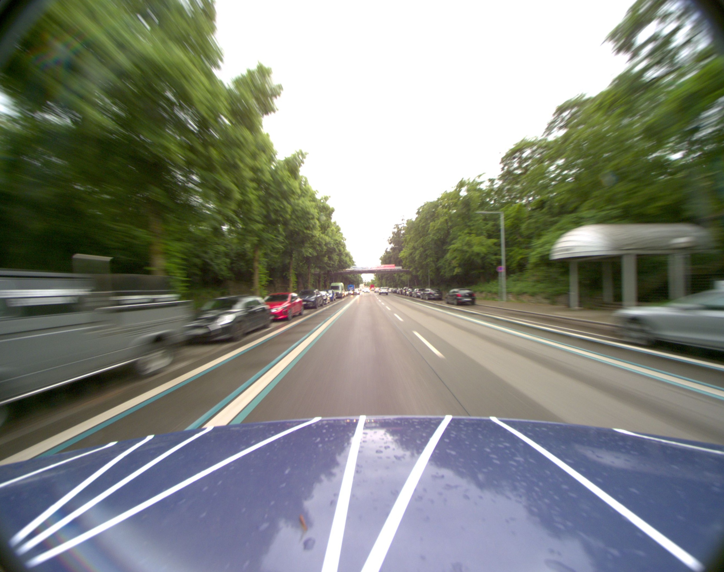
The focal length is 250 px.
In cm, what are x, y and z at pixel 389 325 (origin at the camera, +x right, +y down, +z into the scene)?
(111, 157, 1096)

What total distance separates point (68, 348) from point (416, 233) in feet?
124

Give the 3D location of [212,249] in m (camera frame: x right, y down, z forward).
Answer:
(-12.79, -3.30, 21.58)

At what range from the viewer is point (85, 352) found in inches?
144

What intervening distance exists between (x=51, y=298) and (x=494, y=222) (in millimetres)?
35011

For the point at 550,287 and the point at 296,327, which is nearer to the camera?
the point at 296,327

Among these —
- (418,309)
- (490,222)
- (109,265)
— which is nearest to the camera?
(109,265)

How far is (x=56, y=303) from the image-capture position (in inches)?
136

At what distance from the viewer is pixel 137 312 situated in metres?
4.58

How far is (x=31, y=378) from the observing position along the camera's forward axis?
3.07 m

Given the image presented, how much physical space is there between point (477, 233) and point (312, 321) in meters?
23.7

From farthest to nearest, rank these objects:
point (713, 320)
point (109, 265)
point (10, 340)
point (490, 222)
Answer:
point (490, 222) > point (109, 265) > point (713, 320) > point (10, 340)

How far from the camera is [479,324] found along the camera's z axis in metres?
11.4

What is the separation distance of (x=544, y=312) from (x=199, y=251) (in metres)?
24.2

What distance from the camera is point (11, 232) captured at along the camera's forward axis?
31.2 ft

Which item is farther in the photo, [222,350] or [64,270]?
[64,270]

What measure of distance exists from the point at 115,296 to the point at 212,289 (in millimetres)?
20014

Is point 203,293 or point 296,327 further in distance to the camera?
point 203,293

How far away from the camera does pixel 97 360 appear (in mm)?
3853

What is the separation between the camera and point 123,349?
13.9 ft

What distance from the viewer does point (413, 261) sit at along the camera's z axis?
38.3 m

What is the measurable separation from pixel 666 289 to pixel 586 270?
3712mm

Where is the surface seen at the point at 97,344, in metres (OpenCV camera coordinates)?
(-4.00, 0.83, 3.82)
